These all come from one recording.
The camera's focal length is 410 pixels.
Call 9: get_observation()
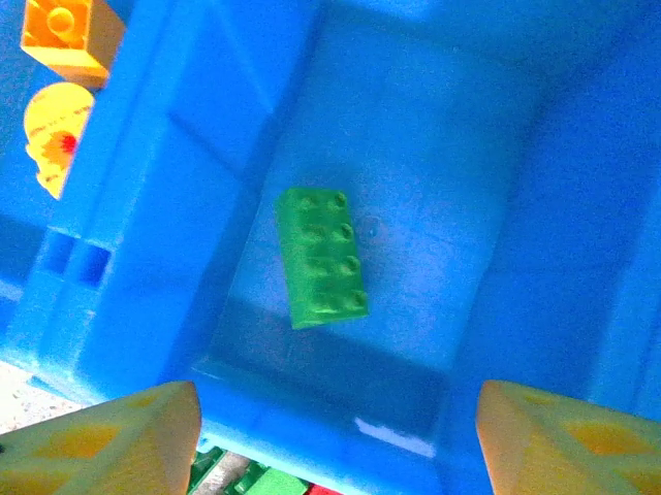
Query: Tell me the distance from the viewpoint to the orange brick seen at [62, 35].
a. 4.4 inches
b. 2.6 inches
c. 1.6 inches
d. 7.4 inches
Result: d
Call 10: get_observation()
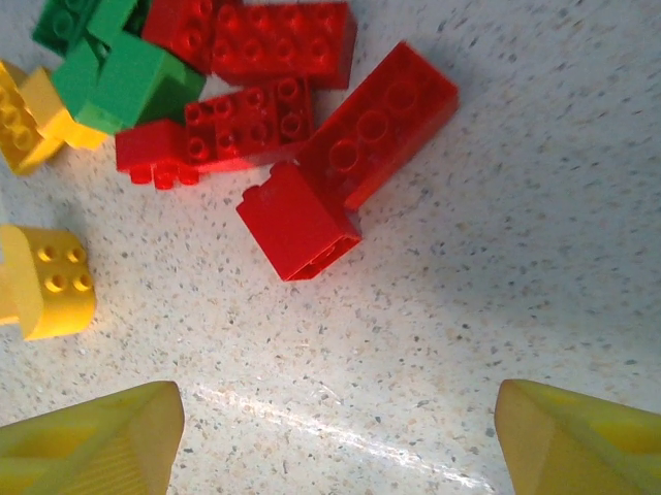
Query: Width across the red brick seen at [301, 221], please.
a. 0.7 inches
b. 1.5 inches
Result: b
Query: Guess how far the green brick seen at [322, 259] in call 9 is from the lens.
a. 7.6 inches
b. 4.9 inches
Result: a
